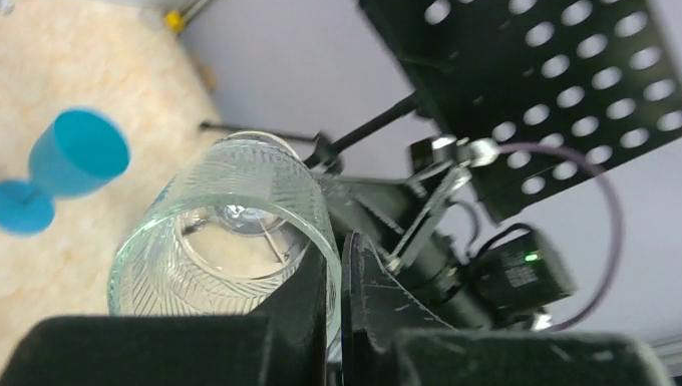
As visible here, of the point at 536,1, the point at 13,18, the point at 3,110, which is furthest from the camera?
the point at 13,18

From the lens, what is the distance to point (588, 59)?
1.636ft

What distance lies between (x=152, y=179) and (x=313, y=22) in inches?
17.28

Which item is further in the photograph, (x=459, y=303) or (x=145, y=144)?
(x=145, y=144)

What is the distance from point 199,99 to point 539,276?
0.769m

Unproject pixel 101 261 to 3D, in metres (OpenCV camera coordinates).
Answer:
(-0.323, 0.092, 0.584)

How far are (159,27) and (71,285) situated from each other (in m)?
0.580

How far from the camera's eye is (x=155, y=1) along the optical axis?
2.895 ft

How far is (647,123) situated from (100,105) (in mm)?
779

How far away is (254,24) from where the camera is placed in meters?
0.916

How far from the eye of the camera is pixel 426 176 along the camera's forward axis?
33.7 cm

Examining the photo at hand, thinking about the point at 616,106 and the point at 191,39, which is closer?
the point at 616,106

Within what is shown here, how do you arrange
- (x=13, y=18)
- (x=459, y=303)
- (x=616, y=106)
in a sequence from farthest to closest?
(x=13, y=18) → (x=616, y=106) → (x=459, y=303)

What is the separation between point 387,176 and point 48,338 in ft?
2.805

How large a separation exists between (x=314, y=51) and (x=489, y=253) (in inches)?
25.67

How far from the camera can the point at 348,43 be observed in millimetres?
852

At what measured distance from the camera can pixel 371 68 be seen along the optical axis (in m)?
0.846

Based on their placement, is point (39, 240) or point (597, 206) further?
point (597, 206)

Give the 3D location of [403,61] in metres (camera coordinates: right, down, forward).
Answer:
(0.075, -0.158, 0.517)

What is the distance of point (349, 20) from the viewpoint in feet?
2.750

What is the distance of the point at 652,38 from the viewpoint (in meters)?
0.479

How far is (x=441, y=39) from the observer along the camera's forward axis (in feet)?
1.694

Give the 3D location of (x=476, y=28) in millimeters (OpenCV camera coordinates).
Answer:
(160, -194, 505)
